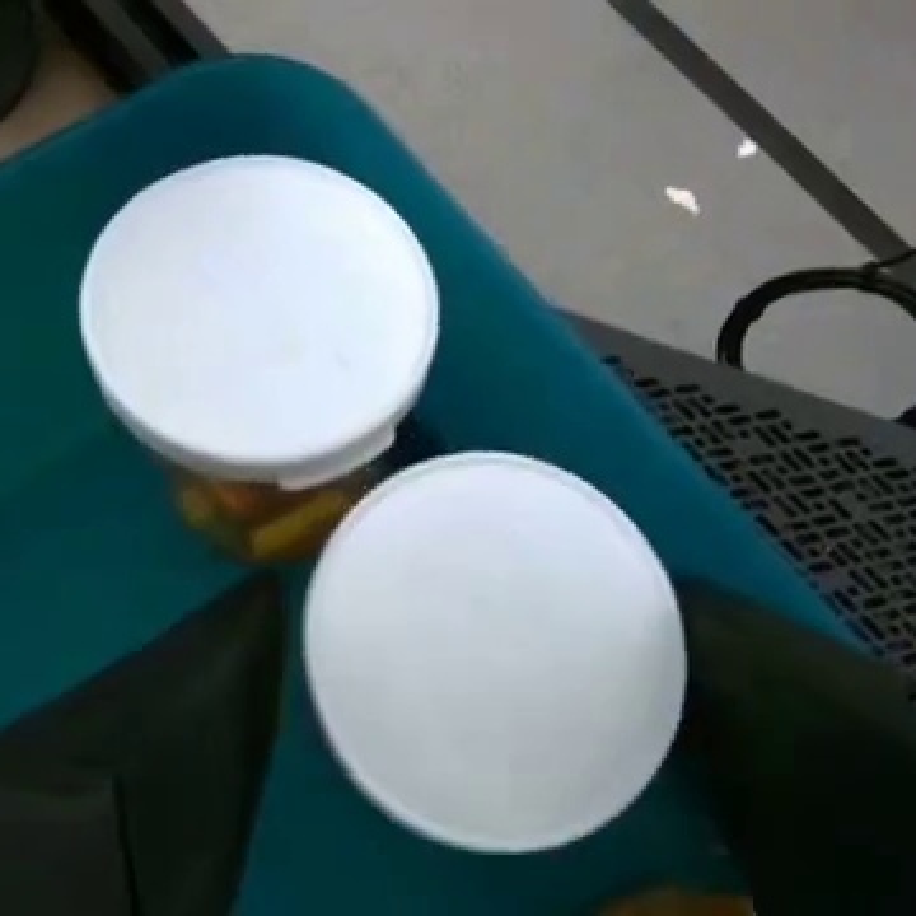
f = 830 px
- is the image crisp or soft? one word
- Soft
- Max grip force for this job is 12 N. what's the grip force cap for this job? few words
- 12 N max
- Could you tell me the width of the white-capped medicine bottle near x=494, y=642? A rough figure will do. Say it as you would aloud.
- forty millimetres
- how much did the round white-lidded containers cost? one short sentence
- Can't tell their price from a photo.
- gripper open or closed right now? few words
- open, jaws apart
